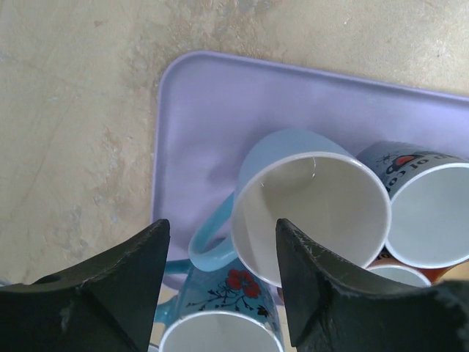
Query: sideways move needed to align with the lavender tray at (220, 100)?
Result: 0.5 cm left.
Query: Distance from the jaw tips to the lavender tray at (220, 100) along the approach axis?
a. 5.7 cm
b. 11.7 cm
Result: b
